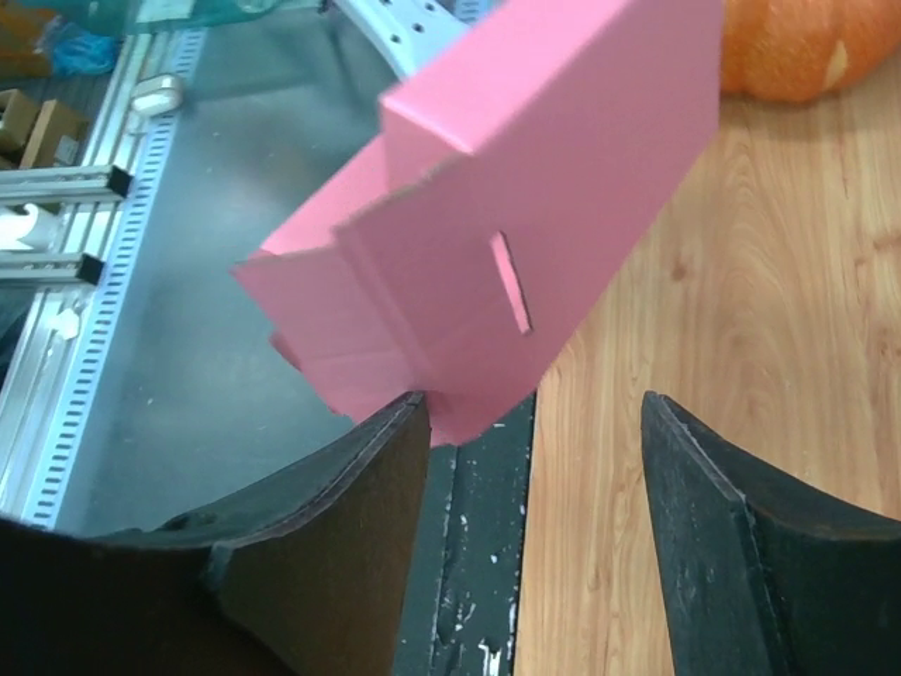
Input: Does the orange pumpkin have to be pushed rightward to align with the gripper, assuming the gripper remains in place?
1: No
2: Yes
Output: 1: No
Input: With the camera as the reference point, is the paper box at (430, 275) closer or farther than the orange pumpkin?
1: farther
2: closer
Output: 2: closer
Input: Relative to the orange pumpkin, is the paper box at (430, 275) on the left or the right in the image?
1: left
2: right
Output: 1: left
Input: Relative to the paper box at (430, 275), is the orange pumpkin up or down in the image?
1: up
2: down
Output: 1: up
